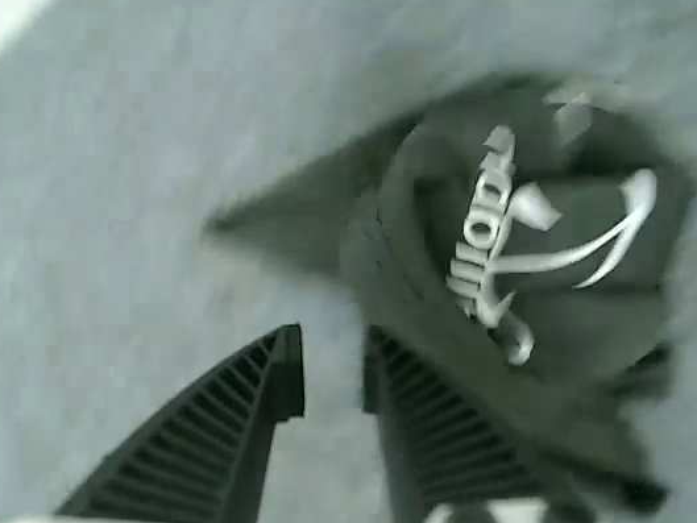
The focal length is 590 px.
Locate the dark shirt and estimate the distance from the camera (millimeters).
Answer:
[525, 266], 219 millimeters

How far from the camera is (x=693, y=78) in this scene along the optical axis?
27.9cm

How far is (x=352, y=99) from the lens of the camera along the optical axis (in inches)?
12.17

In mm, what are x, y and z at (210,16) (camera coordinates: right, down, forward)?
(-78, -139, 333)

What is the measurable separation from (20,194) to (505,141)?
0.900ft

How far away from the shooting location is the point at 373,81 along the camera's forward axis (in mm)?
309

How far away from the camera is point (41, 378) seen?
0.321m

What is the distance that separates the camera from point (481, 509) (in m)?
0.079

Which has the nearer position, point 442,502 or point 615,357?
point 442,502

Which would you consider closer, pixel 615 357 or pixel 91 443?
pixel 615 357

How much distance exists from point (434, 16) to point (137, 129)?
17.3cm

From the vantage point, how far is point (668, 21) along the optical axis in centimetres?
28.4

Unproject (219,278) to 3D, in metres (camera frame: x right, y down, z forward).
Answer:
(-0.067, 0.009, 0.309)

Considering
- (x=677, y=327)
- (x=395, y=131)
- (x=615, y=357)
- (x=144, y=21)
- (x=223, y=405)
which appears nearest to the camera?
(x=223, y=405)

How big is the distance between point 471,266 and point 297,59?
16.7cm

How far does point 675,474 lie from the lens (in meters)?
0.261

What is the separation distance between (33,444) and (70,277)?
0.295ft

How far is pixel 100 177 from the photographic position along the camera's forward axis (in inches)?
13.02
